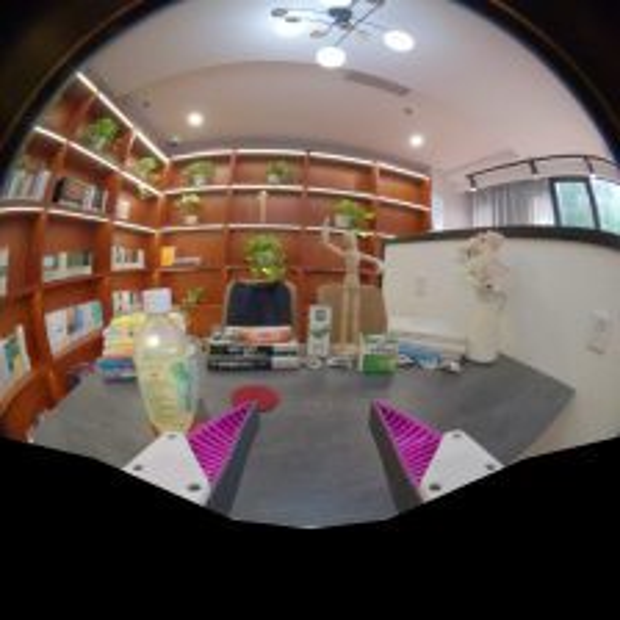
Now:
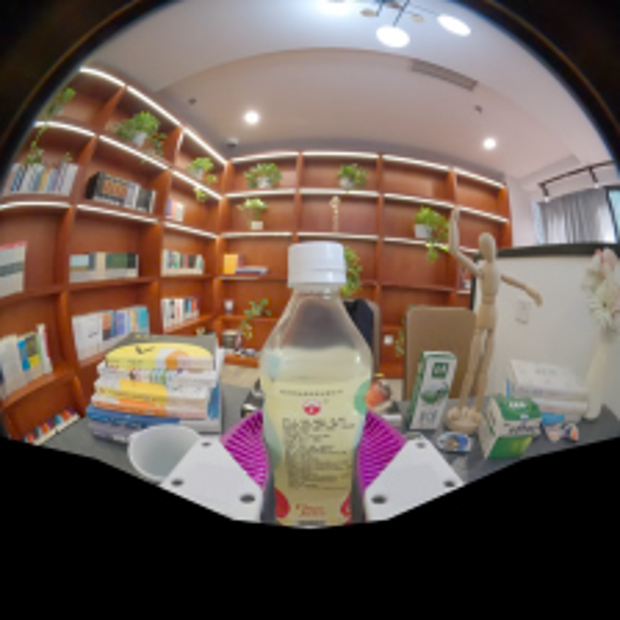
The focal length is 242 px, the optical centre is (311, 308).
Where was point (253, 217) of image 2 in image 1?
[188, 212]
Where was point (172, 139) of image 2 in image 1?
[125, 142]
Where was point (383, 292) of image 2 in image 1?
[305, 275]
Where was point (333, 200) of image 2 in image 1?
[261, 195]
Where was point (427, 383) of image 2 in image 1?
[313, 324]
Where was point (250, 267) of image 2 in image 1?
[186, 258]
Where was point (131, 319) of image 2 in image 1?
[88, 314]
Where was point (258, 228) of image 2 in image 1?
[193, 222]
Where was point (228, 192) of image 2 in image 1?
[167, 189]
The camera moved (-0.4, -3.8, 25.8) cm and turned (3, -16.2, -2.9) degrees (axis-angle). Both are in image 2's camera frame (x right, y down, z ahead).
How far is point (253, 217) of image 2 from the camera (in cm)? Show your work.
Same point in image 1: (188, 212)
Lens distortion: too large to triangulate
Depth by eye ≈ 229.1 cm
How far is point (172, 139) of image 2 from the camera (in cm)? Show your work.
Same point in image 1: (125, 142)
Lens distortion: too large to triangulate
Depth by eye ≈ 133.0 cm
